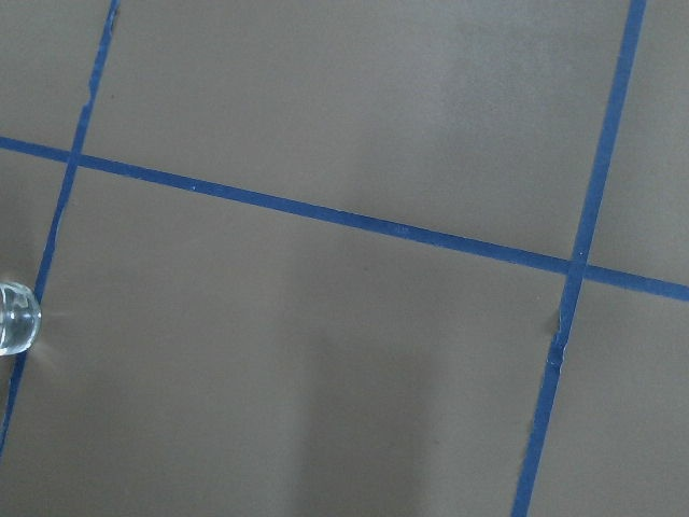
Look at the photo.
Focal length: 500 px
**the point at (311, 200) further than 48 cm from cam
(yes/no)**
No

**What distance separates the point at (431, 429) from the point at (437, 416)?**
1.0 cm

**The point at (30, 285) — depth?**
41.4 cm

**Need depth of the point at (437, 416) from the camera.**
34.7 cm

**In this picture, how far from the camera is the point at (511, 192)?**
34.8 cm

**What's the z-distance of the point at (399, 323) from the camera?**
35.6 cm

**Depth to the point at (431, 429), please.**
34.7 cm

